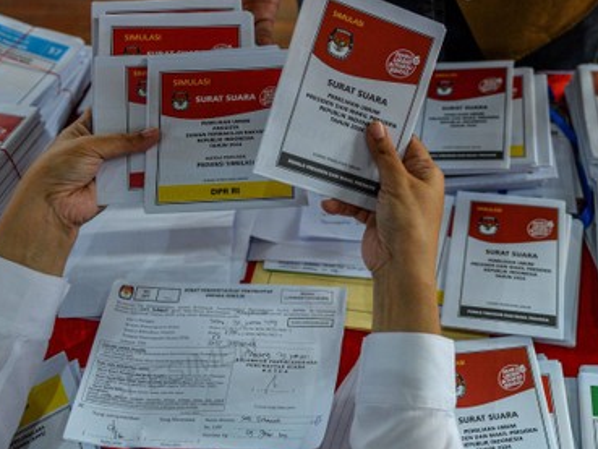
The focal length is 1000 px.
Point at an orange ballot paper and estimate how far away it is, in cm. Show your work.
Location: (345, 89)
Endpoints: (307, 188), (383, 2)
Size in pixels = √((383 - 307)² + (188 - 2)²) = 201 px
True size ≈ 16.7 cm
Depth = focal length × true size / size in pixels = 1000 × 16.7 / 201 = 83.1 cm
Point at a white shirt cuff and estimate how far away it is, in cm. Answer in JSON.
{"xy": [12, 297], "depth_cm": 80.2}
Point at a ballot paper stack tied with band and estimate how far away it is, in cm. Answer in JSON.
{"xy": [8, 67], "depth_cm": 108.5}
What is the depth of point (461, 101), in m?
1.036
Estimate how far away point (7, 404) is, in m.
0.792
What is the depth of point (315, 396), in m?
0.827
